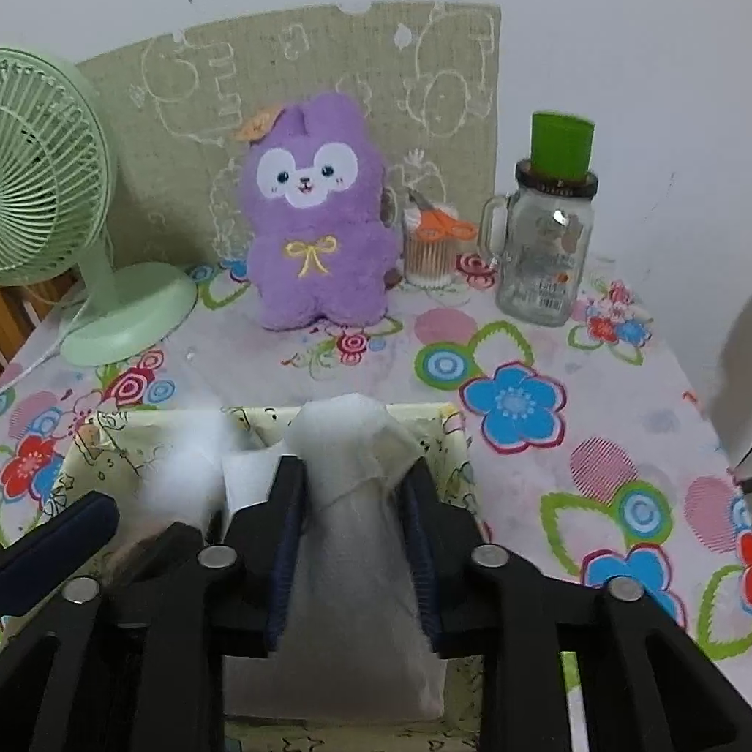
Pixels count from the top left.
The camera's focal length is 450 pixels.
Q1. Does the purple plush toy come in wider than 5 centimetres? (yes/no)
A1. Yes

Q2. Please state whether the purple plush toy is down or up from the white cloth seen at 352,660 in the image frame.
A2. Up

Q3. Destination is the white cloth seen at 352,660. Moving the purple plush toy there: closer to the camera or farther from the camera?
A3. Closer

